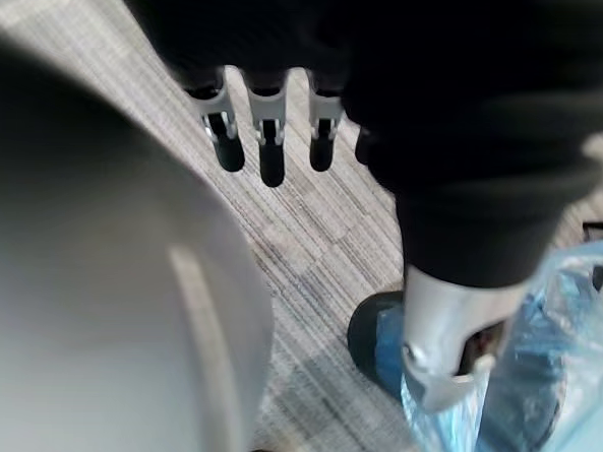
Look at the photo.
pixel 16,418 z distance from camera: 106 mm.
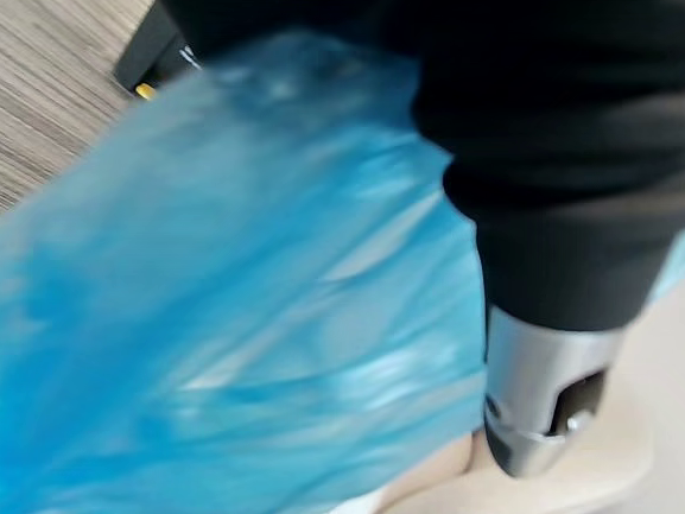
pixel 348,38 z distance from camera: 66 mm.
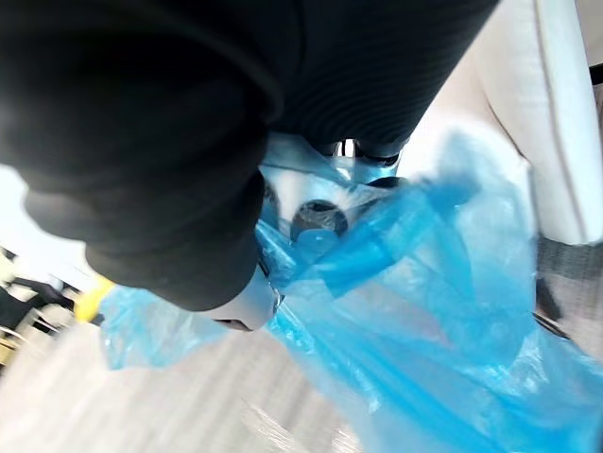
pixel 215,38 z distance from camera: 45 mm.
